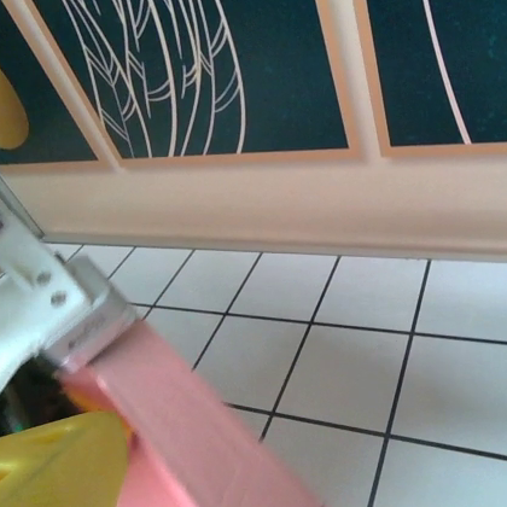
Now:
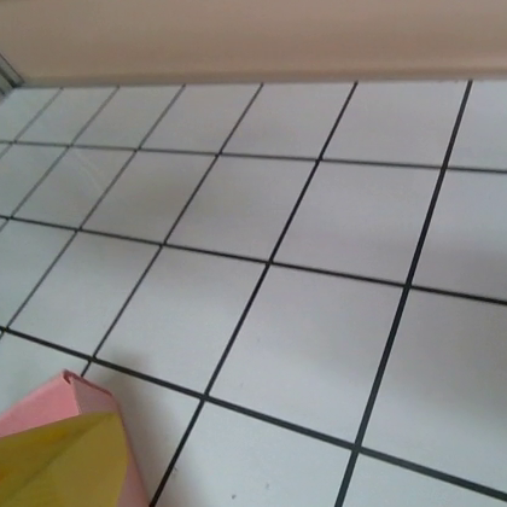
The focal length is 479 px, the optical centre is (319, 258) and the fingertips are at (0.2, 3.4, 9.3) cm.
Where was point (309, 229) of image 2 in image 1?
[305, 383]
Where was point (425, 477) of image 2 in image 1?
out of view
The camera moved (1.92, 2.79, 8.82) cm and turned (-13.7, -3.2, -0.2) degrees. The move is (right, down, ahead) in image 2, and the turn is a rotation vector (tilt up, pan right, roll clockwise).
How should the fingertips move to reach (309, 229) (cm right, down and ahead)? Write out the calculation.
Match in image 1: (305, 383)
Lens distortion: small
Without the rotation = (305, 383) rotated by (13.7, 3.2, 0.2) degrees = (332, 266)
Disparity in y = 266 - 229 = 37 px
Pixels from centre = 266 - 258 = 8 px
Depth = (focal length * move down - pixels from centre * move ahead) / disparity = (479 * 2.79 - 8 * 8.82) / 37 = (1336.41 - 70.56) / 37 = 1265.85 / 37 = 34.2 cm
Right of the camera = (x - centre x) * depth / focal length = (309 - 319) * 34.2 / 479 = -0.7 cm
Down from the camera = (y - centre y) * depth / focal length = (229 - 258) * 34.2 / 479 = -2.1 cm
Offset = (right, down, depth) - fingertips = (-0.7, -2.1, 34.2) - (0.2, 3.4, 9.3) = (-0.9, -5.5, 24.9) cm
Is that point where the fingertips would close? no
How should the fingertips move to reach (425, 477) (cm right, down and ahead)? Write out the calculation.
Match in image 1: out of view, so can't triangulate
Estimated depth ~ 23.0 cm
Right of the camera = (x - centre x) * depth / focal length = (425 - 319) * 23.0 / 479 = 5.1 cm
Down from the camera = (y - centre y) * depth / focal length = (477 - 258) * 23.0 / 479 = 10.5 cm
Offset = (right, down, depth) - fingertips = (5.1, 10.5, 23.0) - (0.2, 3.4, 9.3) = (4.9, 7.1, 13.7) cm
Is that point where the fingertips would close? no
